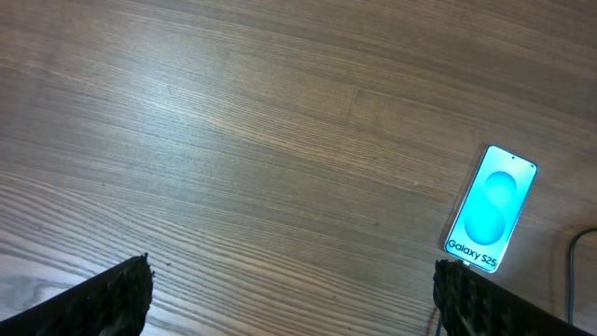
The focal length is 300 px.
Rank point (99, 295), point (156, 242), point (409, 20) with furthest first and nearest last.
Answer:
point (409, 20) > point (156, 242) > point (99, 295)

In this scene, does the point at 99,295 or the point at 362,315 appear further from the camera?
the point at 362,315

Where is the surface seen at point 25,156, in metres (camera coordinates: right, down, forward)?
(-0.332, -0.015, 0.363)

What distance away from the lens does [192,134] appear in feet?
1.21

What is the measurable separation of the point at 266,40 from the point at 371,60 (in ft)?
0.44

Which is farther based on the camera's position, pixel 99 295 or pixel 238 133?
pixel 238 133

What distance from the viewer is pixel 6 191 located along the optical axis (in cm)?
36.1

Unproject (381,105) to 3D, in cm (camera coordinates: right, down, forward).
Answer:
(10.4, -8.0, 38.0)

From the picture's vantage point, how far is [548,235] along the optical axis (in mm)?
378

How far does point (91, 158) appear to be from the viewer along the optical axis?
365 millimetres

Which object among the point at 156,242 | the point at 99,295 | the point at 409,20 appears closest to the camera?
the point at 99,295

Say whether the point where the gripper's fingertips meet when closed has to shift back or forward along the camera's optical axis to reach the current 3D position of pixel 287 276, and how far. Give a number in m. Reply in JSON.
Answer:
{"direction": "forward", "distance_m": 0.270}

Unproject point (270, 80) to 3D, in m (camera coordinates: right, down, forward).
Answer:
(-0.035, -0.110, 0.376)

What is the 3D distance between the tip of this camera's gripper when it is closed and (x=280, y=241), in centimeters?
27.8

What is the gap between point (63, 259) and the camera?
14.13 inches

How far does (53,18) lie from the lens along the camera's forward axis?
371mm

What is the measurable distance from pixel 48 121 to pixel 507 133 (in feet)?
1.88

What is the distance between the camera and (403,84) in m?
0.38

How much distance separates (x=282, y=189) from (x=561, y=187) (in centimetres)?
35.6

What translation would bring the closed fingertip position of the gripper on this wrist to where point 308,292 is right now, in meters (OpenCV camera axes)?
(0.012, 0.116, 0.270)

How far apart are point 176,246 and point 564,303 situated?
0.49 metres

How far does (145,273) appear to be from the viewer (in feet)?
0.30

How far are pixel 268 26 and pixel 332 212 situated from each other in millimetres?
246

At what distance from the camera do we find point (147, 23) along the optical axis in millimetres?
375

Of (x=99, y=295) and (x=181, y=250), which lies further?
(x=181, y=250)

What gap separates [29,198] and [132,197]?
12.5cm

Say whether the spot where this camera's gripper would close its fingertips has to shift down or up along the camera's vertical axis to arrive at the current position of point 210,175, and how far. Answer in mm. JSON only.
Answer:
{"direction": "up", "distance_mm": 26}
